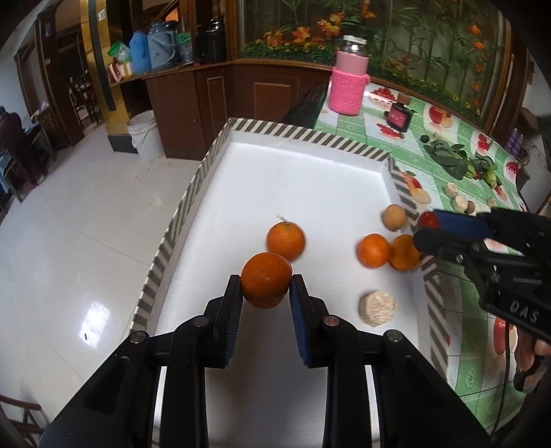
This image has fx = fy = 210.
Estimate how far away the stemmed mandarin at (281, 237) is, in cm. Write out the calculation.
Physical size ~ 3.1 cm
Opposite edges: (268, 231), (305, 249)
Apparent size = sqrt((305 - 268)**2 + (249 - 231)**2) = 41 px
Distance = focal length * physical size / apparent size = 210 * 3.1 / 41 = 15.9 cm
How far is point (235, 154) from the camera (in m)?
0.251
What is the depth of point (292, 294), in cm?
11.0
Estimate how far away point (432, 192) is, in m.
0.258
